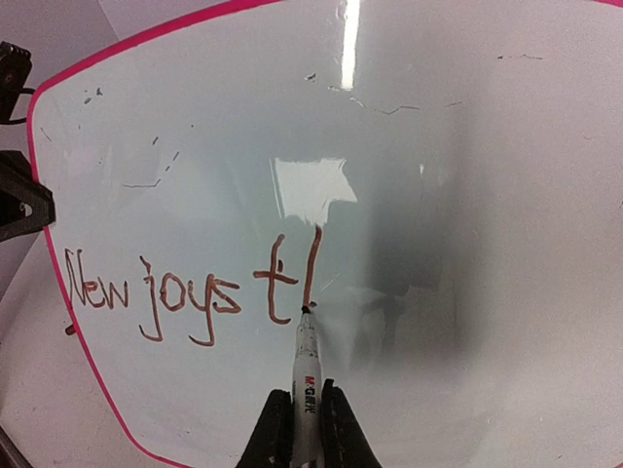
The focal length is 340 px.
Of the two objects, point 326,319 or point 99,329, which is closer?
point 326,319

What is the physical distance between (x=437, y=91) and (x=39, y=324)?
1.840 ft

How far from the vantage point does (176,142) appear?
0.453 feet

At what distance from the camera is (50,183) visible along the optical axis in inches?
6.54

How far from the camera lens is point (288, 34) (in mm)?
114

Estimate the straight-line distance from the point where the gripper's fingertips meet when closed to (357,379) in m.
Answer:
0.065

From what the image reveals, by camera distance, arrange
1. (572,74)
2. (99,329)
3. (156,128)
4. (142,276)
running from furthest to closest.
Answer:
(99,329), (142,276), (156,128), (572,74)

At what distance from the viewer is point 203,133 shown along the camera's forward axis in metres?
0.134

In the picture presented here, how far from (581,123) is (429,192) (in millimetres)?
72

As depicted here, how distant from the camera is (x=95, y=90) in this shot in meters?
0.140

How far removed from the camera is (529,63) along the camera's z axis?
95 millimetres

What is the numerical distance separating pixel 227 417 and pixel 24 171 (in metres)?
0.212

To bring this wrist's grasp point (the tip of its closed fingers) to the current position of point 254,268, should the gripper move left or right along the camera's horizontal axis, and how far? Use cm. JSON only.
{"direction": "left", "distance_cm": 2.4}

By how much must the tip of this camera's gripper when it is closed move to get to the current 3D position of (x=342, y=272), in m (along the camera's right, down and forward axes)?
(0.013, -0.036, 0.044)

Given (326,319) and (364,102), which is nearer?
(364,102)

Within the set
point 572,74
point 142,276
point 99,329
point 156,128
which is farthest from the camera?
point 99,329

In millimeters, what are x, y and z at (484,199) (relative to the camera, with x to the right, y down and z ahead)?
(68, -14, 115)

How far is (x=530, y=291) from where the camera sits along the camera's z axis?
11.9 cm

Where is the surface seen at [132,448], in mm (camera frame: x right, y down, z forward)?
(-174, 215, 262)

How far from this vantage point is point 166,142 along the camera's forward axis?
13.9 centimetres

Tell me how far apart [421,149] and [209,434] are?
0.212 m

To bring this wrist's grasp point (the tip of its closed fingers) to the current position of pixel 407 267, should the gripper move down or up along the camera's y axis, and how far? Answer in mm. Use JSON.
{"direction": "up", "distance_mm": 39}

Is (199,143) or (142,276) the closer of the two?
(199,143)

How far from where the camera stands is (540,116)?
0.327ft

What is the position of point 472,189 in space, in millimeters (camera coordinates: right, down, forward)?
(63, -17, 115)

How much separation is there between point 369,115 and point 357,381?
12.0 centimetres

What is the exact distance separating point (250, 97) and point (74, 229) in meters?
0.136
